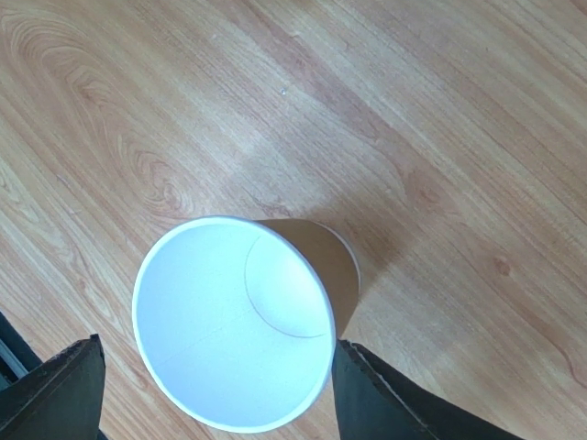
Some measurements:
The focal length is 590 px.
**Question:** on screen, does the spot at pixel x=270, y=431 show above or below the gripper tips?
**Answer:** below

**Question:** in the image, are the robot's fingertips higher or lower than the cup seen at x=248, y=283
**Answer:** lower

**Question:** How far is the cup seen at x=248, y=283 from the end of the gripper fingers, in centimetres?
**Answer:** about 18 centimetres

